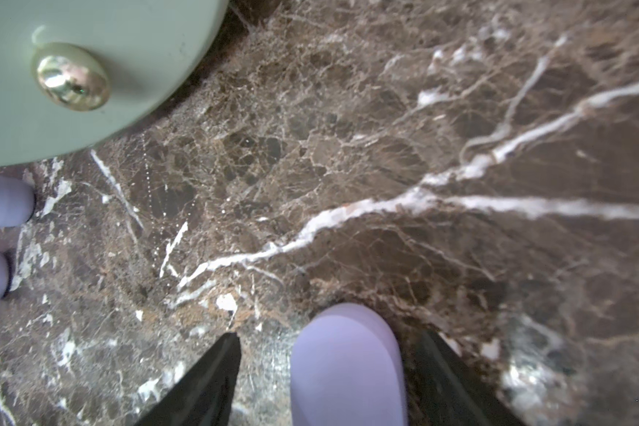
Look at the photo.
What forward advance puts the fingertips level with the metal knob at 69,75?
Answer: 1.8 inches
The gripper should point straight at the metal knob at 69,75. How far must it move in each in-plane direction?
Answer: 4.0 inches to the left and 3.5 inches up
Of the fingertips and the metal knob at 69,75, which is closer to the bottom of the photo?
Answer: the fingertips
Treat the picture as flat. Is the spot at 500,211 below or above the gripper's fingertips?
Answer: above
